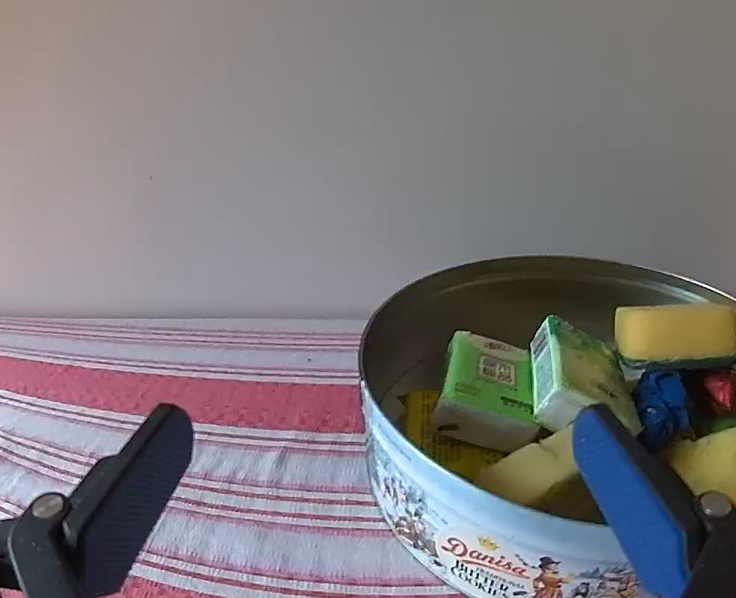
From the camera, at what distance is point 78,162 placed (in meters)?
0.392

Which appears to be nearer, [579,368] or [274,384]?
[579,368]

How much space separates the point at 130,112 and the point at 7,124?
0.177 metres

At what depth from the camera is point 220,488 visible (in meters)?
0.220

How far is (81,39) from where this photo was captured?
13.32 inches

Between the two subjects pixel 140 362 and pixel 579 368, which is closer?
pixel 579 368

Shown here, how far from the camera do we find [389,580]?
16.7 cm

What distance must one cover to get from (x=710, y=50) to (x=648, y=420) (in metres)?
0.416

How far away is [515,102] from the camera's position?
0.369 m

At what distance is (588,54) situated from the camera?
34.5 cm

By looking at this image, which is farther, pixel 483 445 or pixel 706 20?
pixel 706 20

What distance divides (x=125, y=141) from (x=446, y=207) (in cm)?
31.5

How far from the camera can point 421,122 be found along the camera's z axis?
37.9 cm

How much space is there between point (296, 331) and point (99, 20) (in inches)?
14.30

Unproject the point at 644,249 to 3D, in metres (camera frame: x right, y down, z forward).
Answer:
(0.291, -0.050, 0.425)

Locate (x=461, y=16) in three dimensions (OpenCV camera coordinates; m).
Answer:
(0.078, -0.240, 0.337)

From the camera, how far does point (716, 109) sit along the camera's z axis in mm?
355
